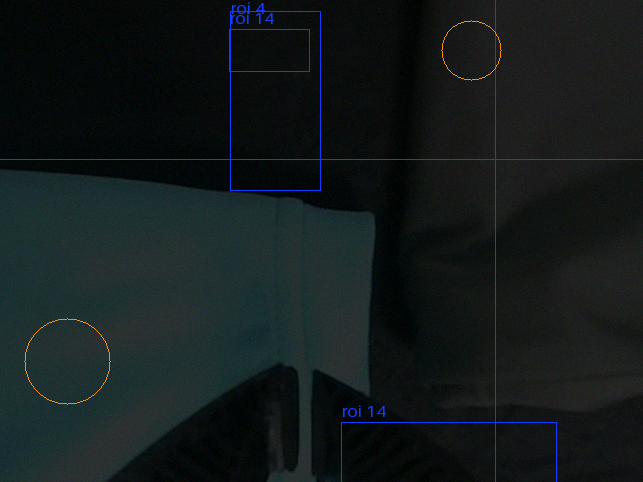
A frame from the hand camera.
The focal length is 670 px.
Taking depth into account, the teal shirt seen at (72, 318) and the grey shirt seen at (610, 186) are 143 mm apart.
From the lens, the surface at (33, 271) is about 167 mm away.
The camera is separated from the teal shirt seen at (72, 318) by 169 mm.
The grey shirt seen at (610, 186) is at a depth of 181 mm.
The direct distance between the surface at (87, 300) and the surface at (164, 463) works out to 79 mm.
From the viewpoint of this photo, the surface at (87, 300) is 168 mm away.
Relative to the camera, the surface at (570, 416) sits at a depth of 203 mm.
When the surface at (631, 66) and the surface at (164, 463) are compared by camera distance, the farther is the surface at (631, 66).
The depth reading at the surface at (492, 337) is 168 mm.
